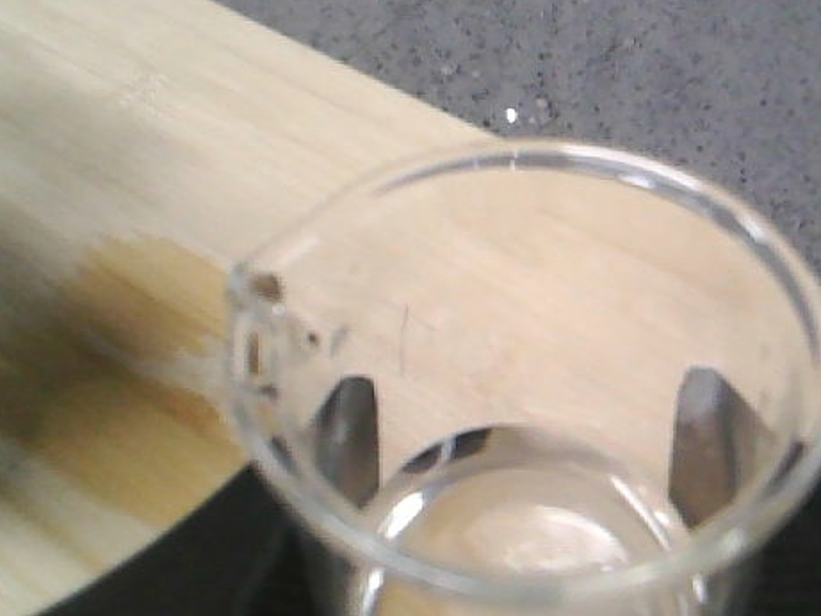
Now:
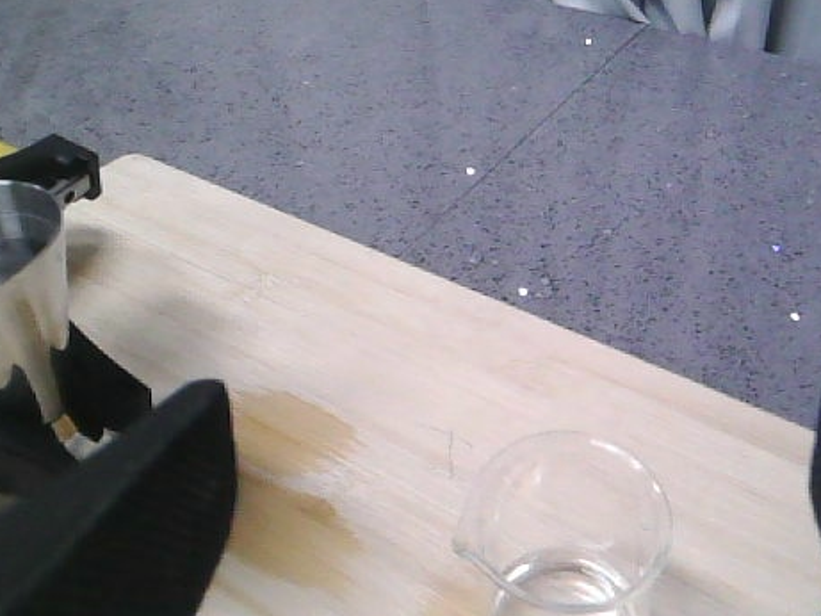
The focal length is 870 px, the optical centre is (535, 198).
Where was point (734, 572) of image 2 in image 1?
hidden
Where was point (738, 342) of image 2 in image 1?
[797, 198]
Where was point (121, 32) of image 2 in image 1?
out of view
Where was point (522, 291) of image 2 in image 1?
[510, 114]
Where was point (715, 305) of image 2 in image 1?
[767, 146]
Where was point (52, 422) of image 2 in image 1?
out of view
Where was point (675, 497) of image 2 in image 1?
hidden
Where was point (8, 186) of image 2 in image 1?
out of view
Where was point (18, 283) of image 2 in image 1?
moved
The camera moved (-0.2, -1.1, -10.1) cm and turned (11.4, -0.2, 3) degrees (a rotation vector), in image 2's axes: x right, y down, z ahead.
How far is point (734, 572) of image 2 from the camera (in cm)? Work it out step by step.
Match in image 1: hidden, so can't triangulate
Depth ≈ 26.4 cm
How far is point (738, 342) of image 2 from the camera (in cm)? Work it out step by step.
Match in image 1: (797, 198)
Lens distortion: small
Corrected for the turn = (797, 198) rotated by (-11.4, 0.2, -3) degrees = (809, 359)
Parallax in x = 809 − 738 = 71 px
Pixels from centre = 809 − 535 = 274 px
Depth = (focal length × move right − pixels from centre × move ahead) / parallax = (870 × (-0.2) − 274 × (-10.1)) / 71 = (-174 − (-2767.4)) / 71 = 2593.4 / 71 = 36.5 cm
